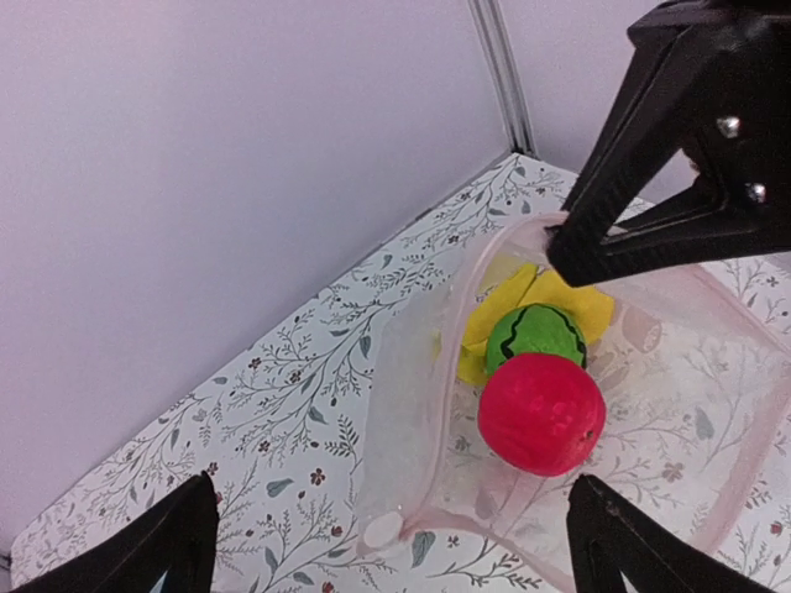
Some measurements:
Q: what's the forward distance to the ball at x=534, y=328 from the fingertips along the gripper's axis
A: about 18.3 centimetres
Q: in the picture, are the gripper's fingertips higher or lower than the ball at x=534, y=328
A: lower
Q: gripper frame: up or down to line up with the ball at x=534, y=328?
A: down
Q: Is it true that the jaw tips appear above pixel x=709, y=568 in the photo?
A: yes
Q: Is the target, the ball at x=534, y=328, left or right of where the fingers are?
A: right
